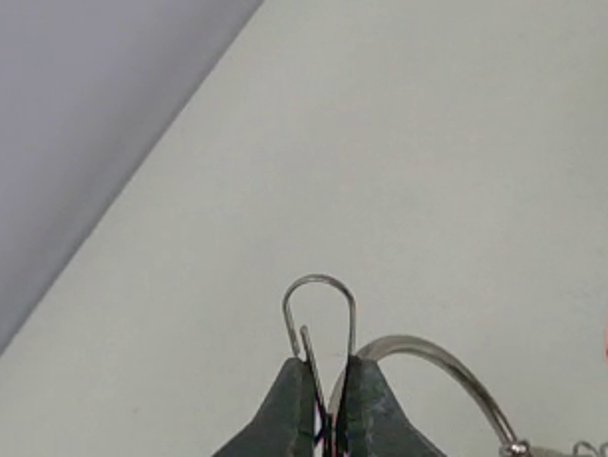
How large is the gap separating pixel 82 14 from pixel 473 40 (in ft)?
0.997

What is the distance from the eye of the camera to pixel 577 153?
443mm

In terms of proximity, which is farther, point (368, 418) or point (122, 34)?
point (122, 34)

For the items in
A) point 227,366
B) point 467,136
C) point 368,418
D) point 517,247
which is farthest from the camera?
point 227,366

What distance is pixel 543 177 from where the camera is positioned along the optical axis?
44.9 centimetres

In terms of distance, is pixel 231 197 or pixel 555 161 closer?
pixel 555 161

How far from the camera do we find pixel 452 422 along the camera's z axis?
0.420m

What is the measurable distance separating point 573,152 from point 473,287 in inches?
3.79

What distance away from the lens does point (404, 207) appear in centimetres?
50.0

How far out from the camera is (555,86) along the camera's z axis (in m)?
0.471

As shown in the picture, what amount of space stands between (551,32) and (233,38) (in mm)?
291

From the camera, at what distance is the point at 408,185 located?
1.658 ft

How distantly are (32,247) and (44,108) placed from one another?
126 millimetres

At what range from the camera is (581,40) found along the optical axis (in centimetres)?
47.3

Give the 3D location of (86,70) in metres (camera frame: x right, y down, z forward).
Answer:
(-0.174, -0.126, 0.643)

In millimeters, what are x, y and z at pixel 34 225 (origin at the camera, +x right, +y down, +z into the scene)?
(-230, -2, 680)

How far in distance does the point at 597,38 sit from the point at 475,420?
0.785 ft

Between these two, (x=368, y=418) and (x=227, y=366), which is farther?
(x=227, y=366)

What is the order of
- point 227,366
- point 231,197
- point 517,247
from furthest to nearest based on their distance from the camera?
1. point 231,197
2. point 227,366
3. point 517,247

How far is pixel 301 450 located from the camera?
96 millimetres

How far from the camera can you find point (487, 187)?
470mm

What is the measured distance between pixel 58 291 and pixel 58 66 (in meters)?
0.190

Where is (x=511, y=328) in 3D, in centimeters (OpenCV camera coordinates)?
(11.5, 5.5, 42.2)
